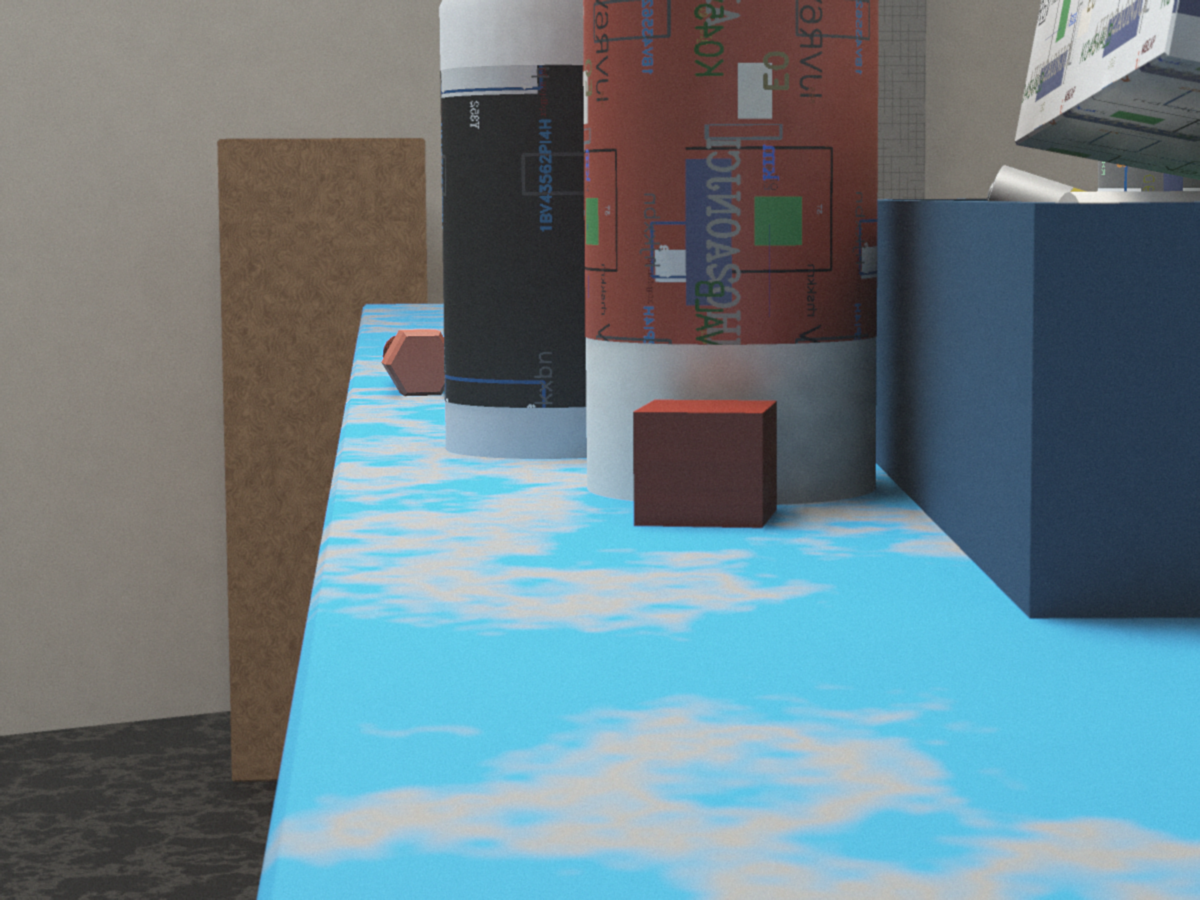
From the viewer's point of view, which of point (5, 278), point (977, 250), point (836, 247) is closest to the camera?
point (977, 250)

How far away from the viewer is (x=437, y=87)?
4.150 m

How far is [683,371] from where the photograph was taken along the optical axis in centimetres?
59.8

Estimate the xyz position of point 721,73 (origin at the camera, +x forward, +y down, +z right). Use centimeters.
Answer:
(58.8, -9.2, 3.0)

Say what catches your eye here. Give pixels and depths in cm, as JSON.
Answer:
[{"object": "bolt", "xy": [416, 362], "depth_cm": 93.2}]

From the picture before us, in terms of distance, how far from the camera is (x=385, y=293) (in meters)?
3.520

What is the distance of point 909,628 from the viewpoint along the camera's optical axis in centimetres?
42.8

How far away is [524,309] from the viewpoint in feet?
2.310

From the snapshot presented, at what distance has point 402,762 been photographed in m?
0.329

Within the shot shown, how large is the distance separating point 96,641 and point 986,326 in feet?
11.832

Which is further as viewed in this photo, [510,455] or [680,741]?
[510,455]

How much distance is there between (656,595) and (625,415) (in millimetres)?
148

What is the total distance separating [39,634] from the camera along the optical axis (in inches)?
154.12

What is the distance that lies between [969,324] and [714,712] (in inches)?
6.82

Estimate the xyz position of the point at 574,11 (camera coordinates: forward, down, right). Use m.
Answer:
(0.696, -0.127, -0.007)

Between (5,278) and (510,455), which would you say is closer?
(510,455)

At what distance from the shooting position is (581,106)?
0.699 meters

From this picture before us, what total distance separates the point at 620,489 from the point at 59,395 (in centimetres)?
339.9
